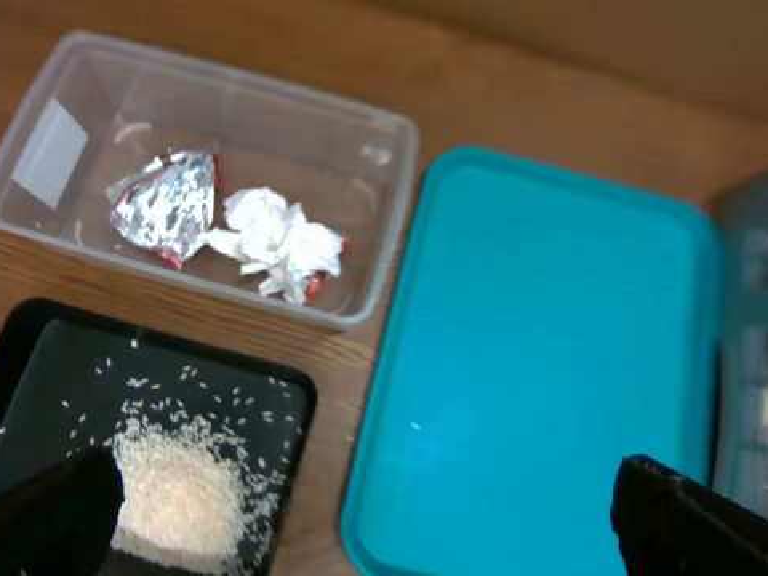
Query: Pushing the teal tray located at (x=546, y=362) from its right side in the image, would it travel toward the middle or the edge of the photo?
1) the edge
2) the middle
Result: 2
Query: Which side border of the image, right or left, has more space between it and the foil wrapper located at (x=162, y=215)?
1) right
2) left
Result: 1
